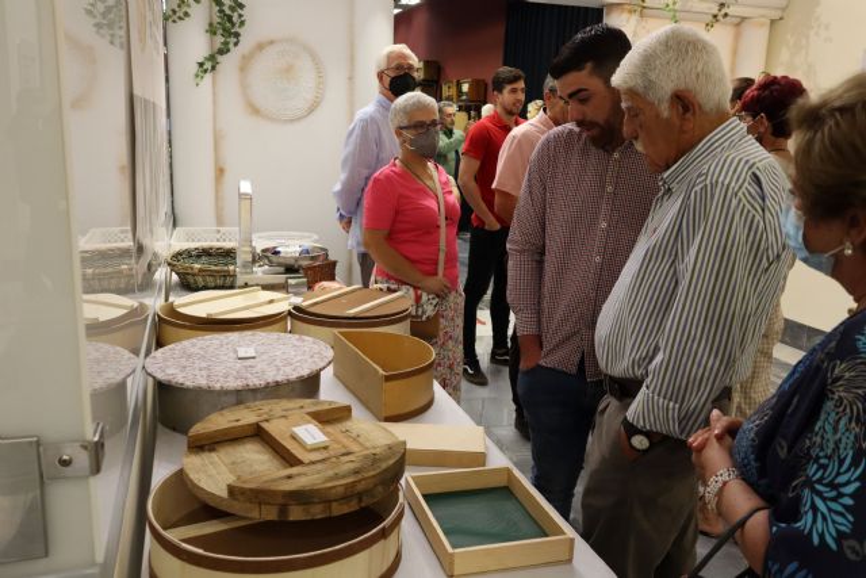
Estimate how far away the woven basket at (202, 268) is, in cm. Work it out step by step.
Opposite edges: (167, 264), (236, 259)
True size ~ 25.0 cm
Size in pixels = sqrt((236 - 167)**2 + (264 - 259)**2) = 69 px
Focal length ~ 670 px
Depth = focal length * true size / size in pixels = 670 * 25.0 / 69 = 242.8 cm
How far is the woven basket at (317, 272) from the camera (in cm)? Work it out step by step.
Opposite edges: (302, 274), (337, 263)
True size ~ 14.3 cm
Size in pixels = sqrt((337 - 302)**2 + (274 - 263)**2) = 37 px
Depth = focal length * true size / size in pixels = 670 * 14.3 / 37 = 258.9 cm
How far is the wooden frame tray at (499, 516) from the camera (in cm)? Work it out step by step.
Opposite edges: (419, 525), (568, 525)
True size ~ 22.9 cm
Size in pixels = 568 - 419 = 149 px
Depth = focal length * true size / size in pixels = 670 * 22.9 / 149 = 103.0 cm
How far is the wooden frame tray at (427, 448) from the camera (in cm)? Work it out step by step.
Opposite edges: (382, 425), (483, 429)
True size ~ 19.3 cm
Size in pixels = sqrt((483 - 382)**2 + (429 - 425)**2) = 101 px
Depth = focal length * true size / size in pixels = 670 * 19.3 / 101 = 128.0 cm
